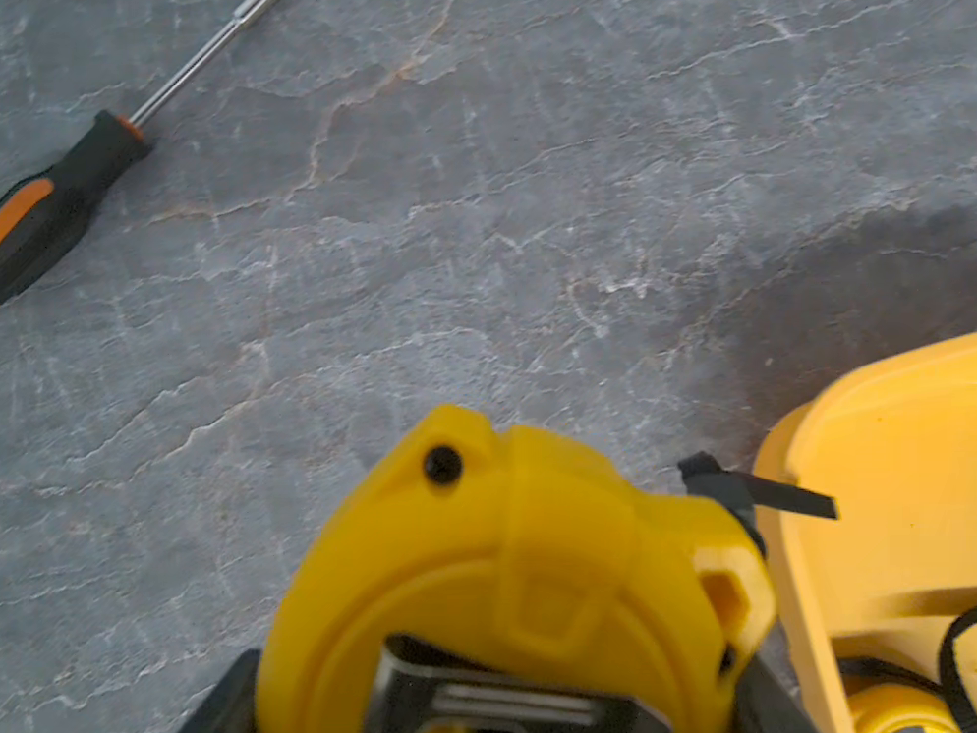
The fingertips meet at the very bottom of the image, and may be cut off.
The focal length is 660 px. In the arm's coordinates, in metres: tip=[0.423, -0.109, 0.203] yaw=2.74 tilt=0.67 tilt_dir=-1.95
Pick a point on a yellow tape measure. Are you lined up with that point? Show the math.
Yellow tape measure: pixel (505, 557)
Spot straight below the gripper: (487, 695)
Gap right in the picture ~ 0.003 m
Gap up in the picture ~ 0.022 m
Picture right, in the arm's axes = (cos(yaw), sin(yaw)) = (cos(2.74), sin(2.74)) = (-0.920, 0.391)
Picture up, in the arm's axes = (-sin(yaw), cos(yaw)) = (-0.391, -0.920)
Move = gap right * picture right + gap up * picture up = 0.003 * (-0.920, 0.391) + 0.022 * (-0.391, -0.920) = (-0.011, -0.019) m
Target = tip + move = (0.423, -0.109) + (-0.011, -0.019) = (0.412, -0.128) m
Distance to move = sqrt((-0.011)**2 + (-0.019)**2) = 0.022 m
Lined up (within 0.02 m)? 0.022 >= 0.02, so no
